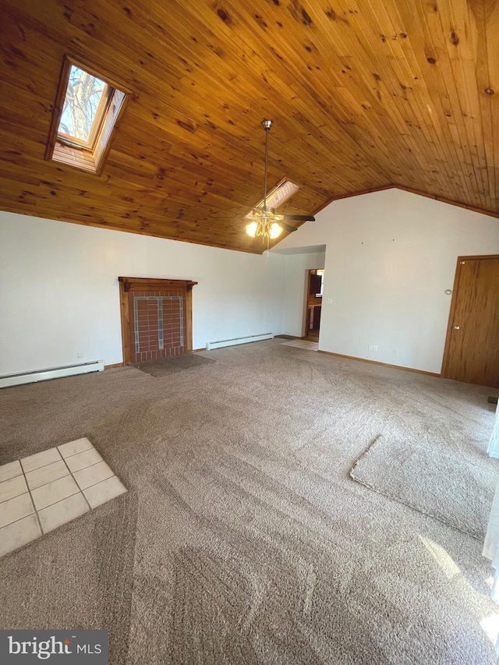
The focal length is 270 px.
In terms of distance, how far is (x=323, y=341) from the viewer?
251 inches

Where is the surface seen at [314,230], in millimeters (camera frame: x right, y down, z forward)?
(1510, -2368, 6242)

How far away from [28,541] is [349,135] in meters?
4.75

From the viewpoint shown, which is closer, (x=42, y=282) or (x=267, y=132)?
(x=267, y=132)

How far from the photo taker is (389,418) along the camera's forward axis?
322 cm

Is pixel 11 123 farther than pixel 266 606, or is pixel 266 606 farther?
pixel 11 123

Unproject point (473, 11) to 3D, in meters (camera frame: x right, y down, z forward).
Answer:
(1.12, -1.60, 1.34)

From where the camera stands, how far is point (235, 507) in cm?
184

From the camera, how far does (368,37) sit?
1.74 metres

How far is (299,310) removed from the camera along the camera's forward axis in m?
8.09

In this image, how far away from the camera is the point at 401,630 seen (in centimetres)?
119

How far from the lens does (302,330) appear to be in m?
8.13

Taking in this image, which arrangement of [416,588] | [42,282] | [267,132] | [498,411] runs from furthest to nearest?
[42,282], [267,132], [498,411], [416,588]

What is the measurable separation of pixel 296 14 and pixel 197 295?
471cm

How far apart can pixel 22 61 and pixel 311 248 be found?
565 cm

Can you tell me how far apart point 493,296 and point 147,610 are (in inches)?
221

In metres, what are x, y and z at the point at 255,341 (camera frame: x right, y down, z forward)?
(0.16, 0.26, 7.52)

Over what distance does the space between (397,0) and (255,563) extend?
3.13 m

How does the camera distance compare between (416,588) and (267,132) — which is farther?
(267,132)

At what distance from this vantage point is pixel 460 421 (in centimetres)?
318

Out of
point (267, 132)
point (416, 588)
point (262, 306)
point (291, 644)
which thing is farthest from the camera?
point (262, 306)

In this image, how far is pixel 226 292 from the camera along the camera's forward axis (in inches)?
264

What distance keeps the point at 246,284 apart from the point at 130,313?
10.4ft
